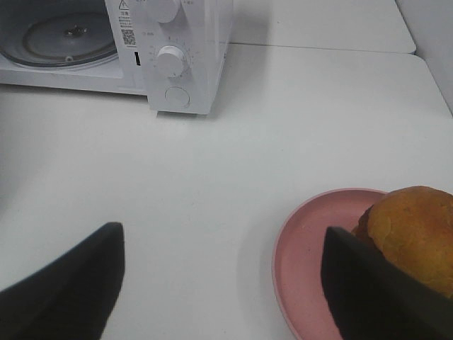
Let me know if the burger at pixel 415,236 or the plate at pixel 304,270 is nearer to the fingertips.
the burger

